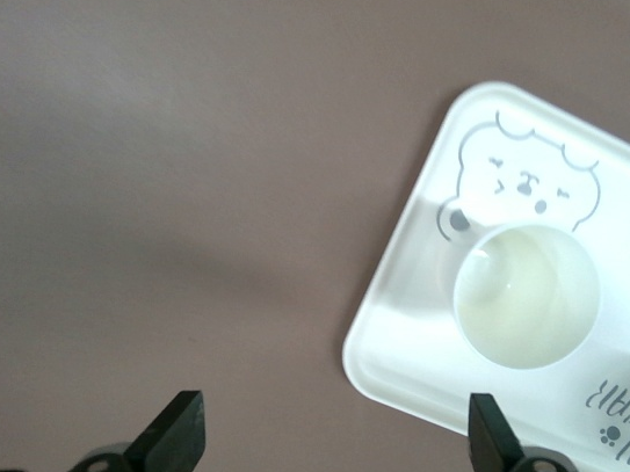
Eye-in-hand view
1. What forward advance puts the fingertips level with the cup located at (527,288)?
The gripper's remaining advance to be level with the cup located at (527,288) is 145 mm.
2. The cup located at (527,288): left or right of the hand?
To center on the cup located at (527,288), the arm must translate right.
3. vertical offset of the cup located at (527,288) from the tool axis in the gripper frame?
The up/down move of the end effector in its own frame that lines it up with the cup located at (527,288) is 22 mm up.
